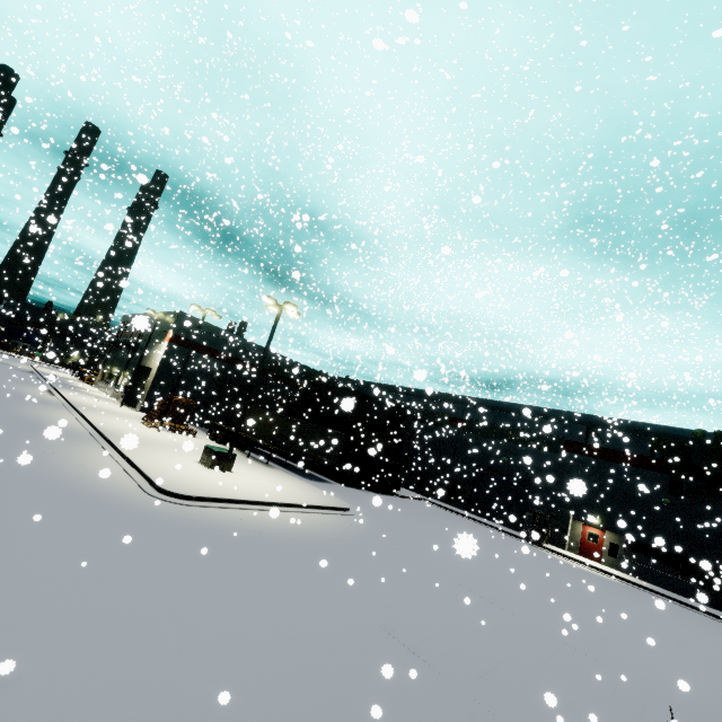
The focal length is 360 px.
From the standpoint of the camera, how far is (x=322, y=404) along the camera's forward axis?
3547 cm

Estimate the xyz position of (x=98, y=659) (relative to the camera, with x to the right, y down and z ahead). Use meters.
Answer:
(-3.88, 4.41, 5.34)

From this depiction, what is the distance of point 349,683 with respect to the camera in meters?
6.43

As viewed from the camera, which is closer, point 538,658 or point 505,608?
point 538,658

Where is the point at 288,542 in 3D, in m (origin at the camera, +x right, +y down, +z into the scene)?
(-2.54, 6.31, 12.59)

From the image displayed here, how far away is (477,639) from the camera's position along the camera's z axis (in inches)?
377

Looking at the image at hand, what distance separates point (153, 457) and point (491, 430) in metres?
28.7

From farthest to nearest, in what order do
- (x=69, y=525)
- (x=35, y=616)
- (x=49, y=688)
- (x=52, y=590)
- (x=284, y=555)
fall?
(x=284, y=555)
(x=69, y=525)
(x=52, y=590)
(x=35, y=616)
(x=49, y=688)

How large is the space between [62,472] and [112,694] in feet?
35.6

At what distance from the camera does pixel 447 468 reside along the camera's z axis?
119 ft

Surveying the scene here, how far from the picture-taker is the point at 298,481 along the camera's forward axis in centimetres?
2355

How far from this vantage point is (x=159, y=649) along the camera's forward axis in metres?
5.89

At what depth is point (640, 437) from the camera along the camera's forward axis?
2747 cm

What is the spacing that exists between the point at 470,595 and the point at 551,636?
2559mm

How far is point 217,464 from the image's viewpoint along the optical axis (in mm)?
19531

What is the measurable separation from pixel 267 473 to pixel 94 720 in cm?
1920

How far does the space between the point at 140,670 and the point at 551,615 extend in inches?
535

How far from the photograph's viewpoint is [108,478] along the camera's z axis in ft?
44.7

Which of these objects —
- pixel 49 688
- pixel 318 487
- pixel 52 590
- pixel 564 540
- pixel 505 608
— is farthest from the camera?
pixel 564 540

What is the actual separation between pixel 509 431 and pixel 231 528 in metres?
28.4

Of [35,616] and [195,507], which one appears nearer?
[35,616]

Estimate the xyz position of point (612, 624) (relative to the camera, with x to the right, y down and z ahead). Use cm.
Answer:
(985, 1034, 1416)

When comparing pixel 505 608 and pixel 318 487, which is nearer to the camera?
pixel 505 608
